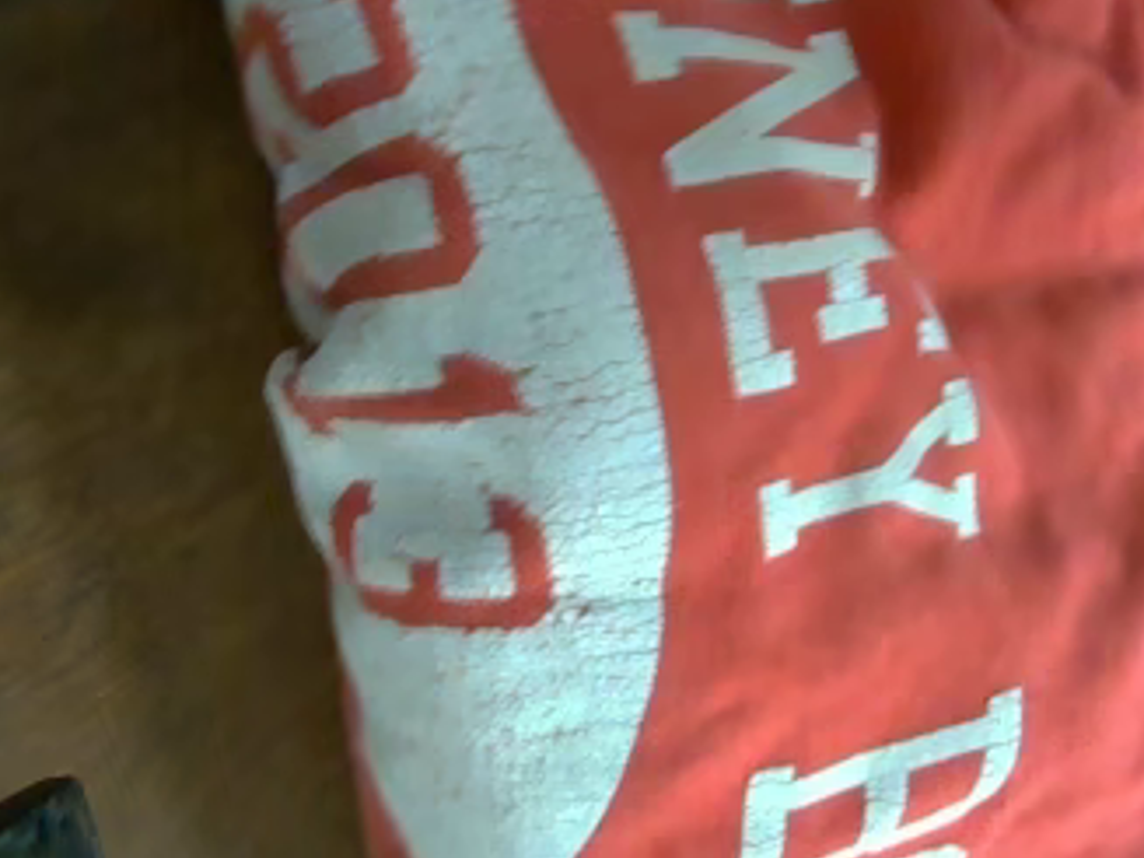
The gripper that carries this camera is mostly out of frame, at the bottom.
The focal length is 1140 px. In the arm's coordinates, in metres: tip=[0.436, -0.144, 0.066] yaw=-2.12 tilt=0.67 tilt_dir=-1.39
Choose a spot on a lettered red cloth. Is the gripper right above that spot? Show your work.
Lettered red cloth: pixel (848, 586)
Going straight down, the gripper lands at: (502, 738)
Gap right in the picture: about 0.043 m
Gap up in the picture: about 0.014 m
Picture right, in the arm's axes = (cos(yaw), sin(yaw)) = (cos(-2.12), sin(-2.12)) = (-0.522, -0.853)
Picture up, in the arm's axes = (-sin(yaw), cos(yaw)) = (0.853, -0.522)
Move = gap right * picture right + gap up * picture up = 0.043 * (-0.522, -0.853) + 0.014 * (0.853, -0.522) = (-0.011, -0.044) m
Target = tip + move = (0.436, -0.144) + (-0.011, -0.044) = (0.425, -0.188) m
Distance to move = sqrt((-0.011)^2 + (-0.044)^2) = 0.045 m
Lined up (within 0.02 m)? 0.045 >= 0.02, so no
